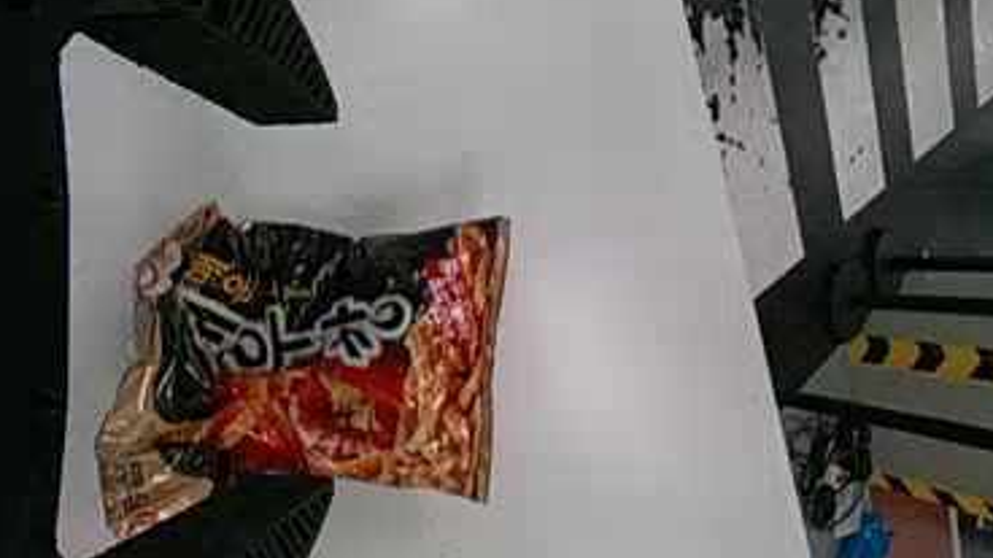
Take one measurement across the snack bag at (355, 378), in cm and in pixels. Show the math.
Actual size ~ 16.6 cm
Opposite edges: (134, 369), (489, 385)
Size in the image = sqrt((489 - 134)**2 + (385 - 369)**2) = 355 px
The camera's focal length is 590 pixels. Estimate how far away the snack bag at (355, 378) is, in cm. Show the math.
Depth = focal length * actual size / size in the image = 590 * 16.6 / 355 = 27.6 cm
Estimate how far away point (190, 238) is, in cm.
26.8
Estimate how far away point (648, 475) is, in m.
0.517
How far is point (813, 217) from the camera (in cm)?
215.7
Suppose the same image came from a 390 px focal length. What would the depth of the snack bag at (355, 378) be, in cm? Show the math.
Depth = focal length * actual size / size in the image = 390 * 16.6 / 355 = 18.2 cm
